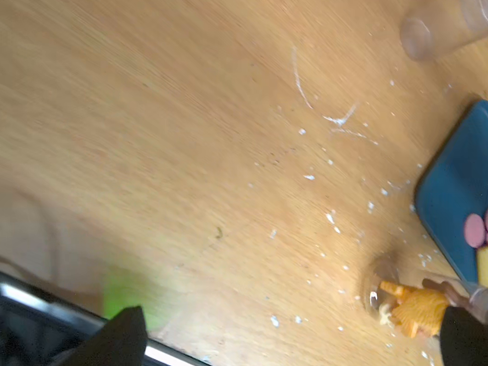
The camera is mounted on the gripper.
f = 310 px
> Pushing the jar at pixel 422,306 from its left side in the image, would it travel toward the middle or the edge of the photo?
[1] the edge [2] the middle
1
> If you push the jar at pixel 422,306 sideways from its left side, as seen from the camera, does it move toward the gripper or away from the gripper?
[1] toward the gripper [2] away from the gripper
2
